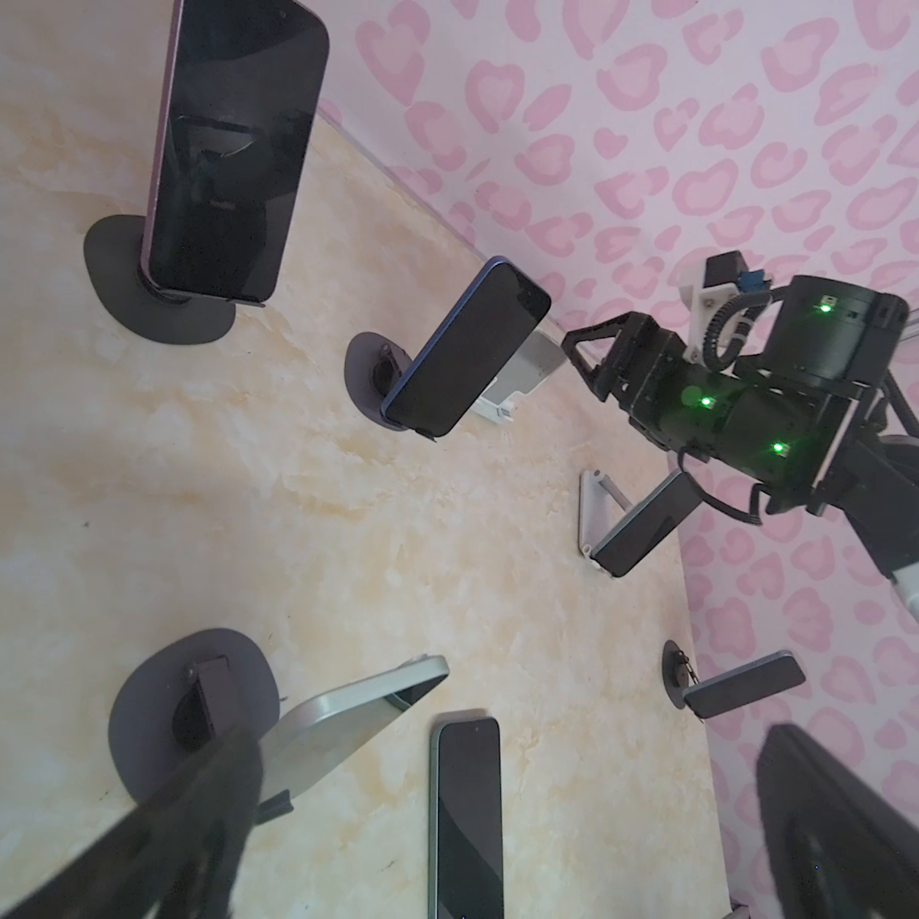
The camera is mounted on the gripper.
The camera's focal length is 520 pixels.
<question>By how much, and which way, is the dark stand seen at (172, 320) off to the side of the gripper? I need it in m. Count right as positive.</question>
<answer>-0.210</answer>
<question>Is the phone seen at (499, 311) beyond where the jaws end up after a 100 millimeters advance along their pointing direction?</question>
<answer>yes</answer>
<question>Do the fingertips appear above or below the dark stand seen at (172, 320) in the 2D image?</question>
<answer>below</answer>
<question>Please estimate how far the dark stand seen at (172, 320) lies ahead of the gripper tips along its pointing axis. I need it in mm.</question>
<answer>273</answer>
